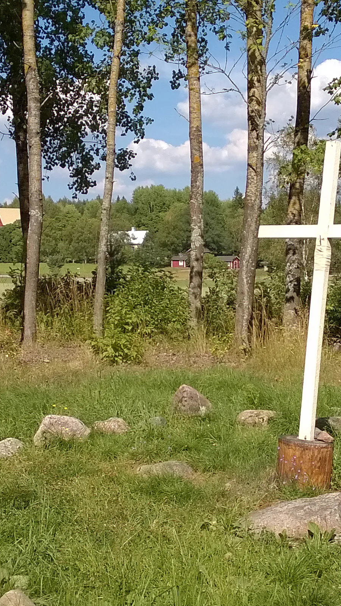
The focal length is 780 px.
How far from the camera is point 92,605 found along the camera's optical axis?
152 inches

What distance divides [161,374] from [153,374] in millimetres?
93

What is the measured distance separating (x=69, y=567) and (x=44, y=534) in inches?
18.1

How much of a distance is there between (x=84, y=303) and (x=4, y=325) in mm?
2032

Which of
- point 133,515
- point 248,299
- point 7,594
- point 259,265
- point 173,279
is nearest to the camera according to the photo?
point 7,594

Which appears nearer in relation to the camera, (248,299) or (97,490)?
(97,490)

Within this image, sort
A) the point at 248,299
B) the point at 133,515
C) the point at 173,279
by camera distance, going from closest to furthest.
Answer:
1. the point at 133,515
2. the point at 248,299
3. the point at 173,279

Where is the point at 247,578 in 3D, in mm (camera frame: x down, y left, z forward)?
(1441, -404, 4124)

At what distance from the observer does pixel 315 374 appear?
6024mm

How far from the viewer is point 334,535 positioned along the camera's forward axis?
4.72 m

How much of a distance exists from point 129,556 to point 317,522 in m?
1.17

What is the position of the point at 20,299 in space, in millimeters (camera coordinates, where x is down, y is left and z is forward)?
(-85, 3061, 16106)

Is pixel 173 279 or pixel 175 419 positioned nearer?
pixel 175 419

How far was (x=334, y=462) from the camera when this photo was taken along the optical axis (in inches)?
248

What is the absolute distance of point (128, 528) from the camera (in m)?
4.87

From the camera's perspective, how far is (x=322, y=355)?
438 inches

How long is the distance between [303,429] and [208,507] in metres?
1.05

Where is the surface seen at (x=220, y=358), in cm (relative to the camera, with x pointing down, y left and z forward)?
(83, -75, 1159)

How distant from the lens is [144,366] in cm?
1143

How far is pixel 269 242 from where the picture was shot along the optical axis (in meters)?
29.8

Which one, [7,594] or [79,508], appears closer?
[7,594]

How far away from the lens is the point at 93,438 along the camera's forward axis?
6.90 meters

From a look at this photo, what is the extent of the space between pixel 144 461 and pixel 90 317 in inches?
321
